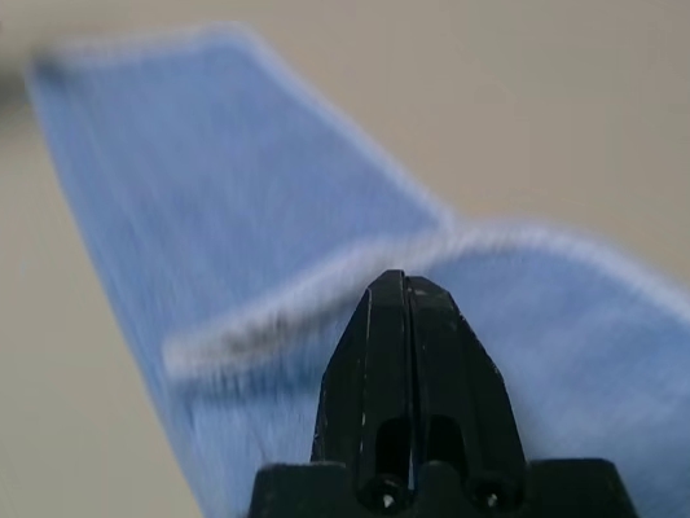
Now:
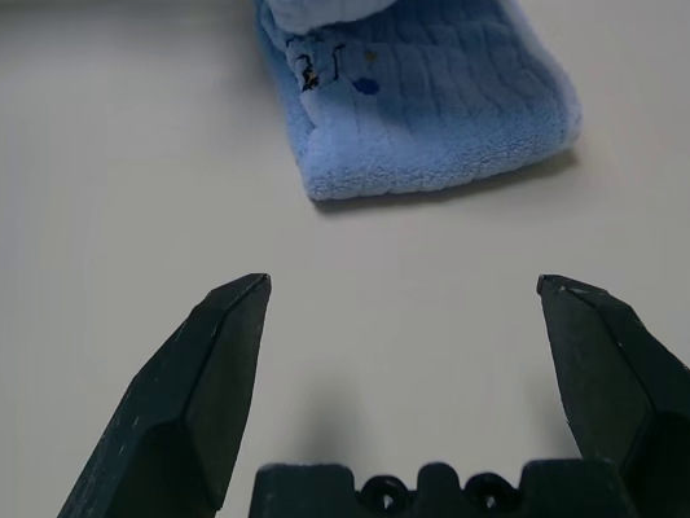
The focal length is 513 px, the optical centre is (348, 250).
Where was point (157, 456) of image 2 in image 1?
on the gripper
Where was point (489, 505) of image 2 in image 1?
on the gripper
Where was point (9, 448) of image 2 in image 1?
out of view
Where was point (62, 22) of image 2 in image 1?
out of view
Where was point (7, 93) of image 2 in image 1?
out of view
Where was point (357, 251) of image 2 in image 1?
out of view
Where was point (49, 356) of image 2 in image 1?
out of view
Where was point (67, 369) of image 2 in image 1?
out of view
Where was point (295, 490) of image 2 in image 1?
on the gripper
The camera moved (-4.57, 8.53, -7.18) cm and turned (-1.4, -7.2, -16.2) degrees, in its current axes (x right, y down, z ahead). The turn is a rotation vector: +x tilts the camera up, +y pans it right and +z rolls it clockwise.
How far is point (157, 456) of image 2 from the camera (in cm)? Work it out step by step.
Same point in image 1: it moves with the camera, so can't triangulate
Depth ≈ 7.4 cm
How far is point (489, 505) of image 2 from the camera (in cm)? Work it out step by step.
Same point in image 1: it moves with the camera, so can't triangulate
Depth ≈ 6.2 cm
